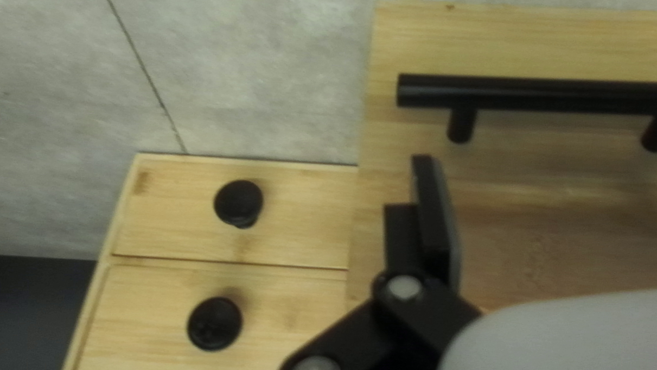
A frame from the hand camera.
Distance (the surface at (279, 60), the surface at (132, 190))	167 mm.
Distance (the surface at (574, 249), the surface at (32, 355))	638 mm.
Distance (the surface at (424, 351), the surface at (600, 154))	167 mm.
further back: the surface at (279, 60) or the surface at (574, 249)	The surface at (279, 60).
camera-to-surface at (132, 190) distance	428 mm.
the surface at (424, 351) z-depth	90 mm.
